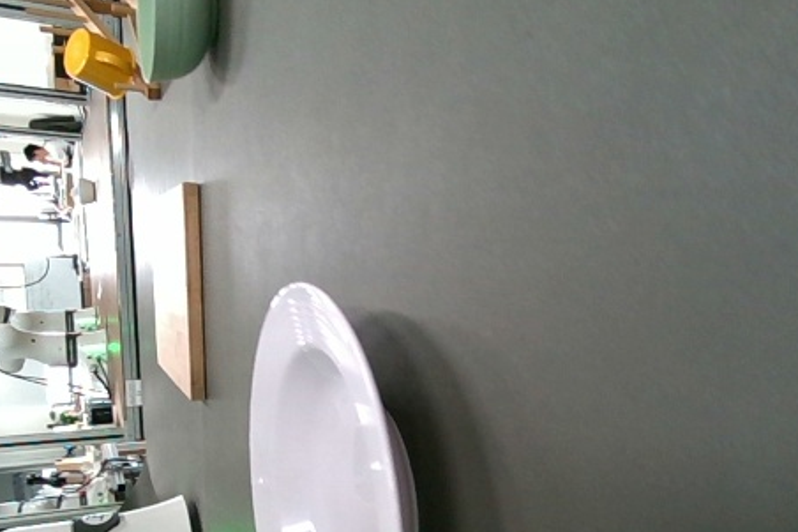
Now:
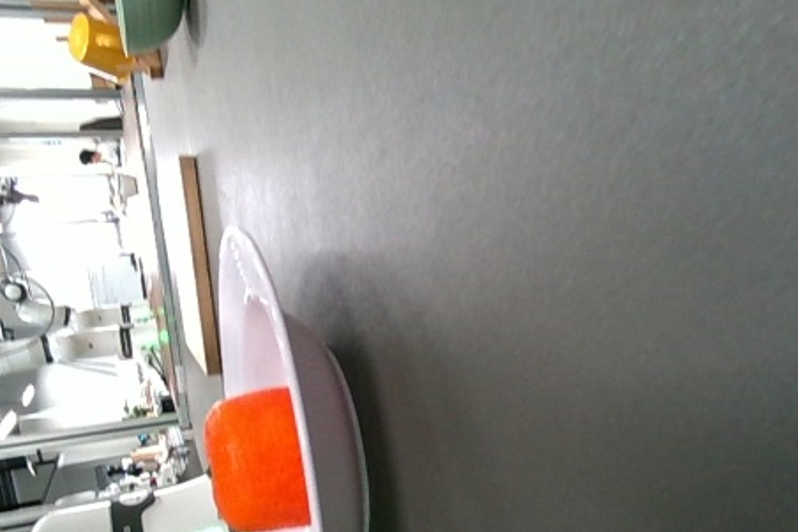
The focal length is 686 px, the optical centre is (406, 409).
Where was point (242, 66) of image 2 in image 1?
[290, 118]
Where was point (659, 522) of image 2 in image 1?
out of view
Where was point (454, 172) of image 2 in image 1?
[578, 278]
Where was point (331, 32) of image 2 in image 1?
[428, 121]
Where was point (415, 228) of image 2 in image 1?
[520, 316]
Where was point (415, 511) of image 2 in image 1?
out of view
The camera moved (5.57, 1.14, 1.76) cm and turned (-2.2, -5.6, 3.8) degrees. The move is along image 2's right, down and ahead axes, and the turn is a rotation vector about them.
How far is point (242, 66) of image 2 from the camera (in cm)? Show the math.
Same point in image 1: (290, 118)
Lens distortion: small
With the camera's turn undone = (290, 118) rotated by (2.2, 5.6, -3.8) degrees = (337, 97)
Parallax in x = 337 − 242 = 95 px
Pixels from centre = 337 − 406 = -69 px
Depth = (focal length × move right − pixels from centre × move ahead) ÷ parallax = (686 × 5.57 − (-69) × 1.76) ÷ 95 = (3821.02 − (-121.44)) ÷ 95 = 3942.46 ÷ 95 = 41.5 cm
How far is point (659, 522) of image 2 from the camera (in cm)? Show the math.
Same point in image 1: out of view, so can't triangulate
Depth by eye ≈ 12.6 cm
